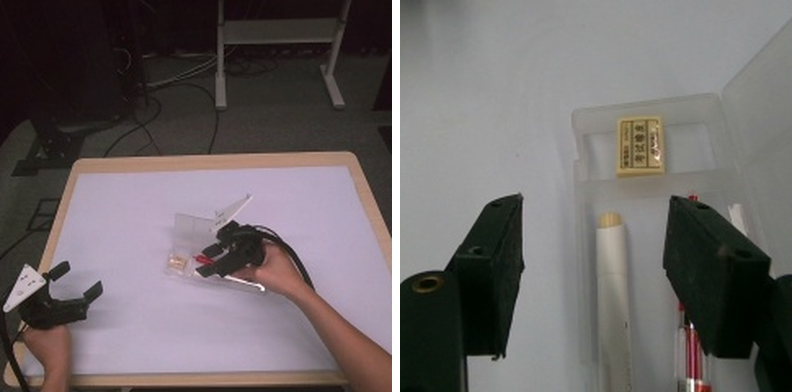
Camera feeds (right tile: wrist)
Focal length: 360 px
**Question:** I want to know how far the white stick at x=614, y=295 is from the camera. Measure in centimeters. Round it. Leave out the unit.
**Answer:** 15

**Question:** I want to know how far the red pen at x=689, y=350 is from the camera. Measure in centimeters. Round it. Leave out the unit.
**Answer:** 13

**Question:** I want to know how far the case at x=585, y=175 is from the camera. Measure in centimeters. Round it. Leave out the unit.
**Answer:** 18

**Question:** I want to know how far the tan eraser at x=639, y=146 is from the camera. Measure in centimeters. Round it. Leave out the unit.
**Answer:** 17

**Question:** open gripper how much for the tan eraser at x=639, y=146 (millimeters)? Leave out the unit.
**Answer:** 20

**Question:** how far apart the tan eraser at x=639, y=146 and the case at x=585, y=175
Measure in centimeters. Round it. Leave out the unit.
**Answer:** 3

